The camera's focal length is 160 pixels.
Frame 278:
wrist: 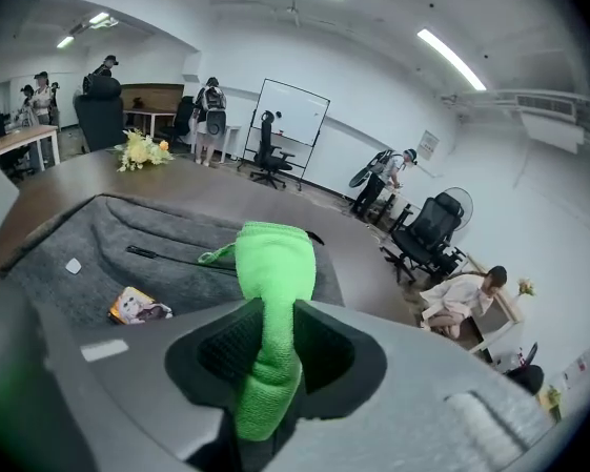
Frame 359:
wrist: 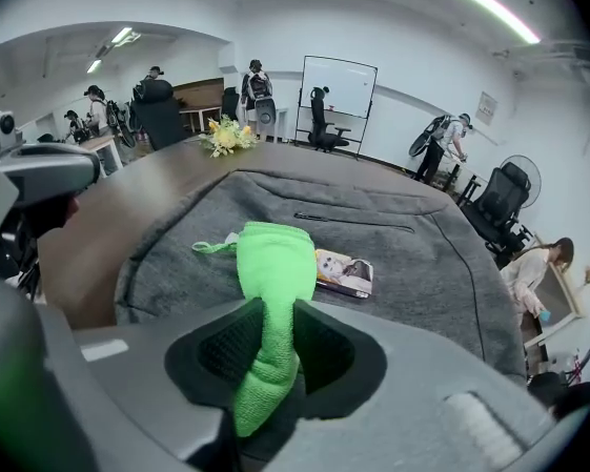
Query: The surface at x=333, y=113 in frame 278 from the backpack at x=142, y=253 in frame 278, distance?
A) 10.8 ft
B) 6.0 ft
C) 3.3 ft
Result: A)
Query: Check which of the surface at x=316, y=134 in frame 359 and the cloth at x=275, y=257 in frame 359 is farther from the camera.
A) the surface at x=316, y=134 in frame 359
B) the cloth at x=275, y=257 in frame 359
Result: A)
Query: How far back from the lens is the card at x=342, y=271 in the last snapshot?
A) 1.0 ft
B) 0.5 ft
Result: B)
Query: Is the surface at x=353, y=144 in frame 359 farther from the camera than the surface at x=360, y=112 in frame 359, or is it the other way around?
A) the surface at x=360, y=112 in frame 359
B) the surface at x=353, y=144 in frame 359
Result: B)
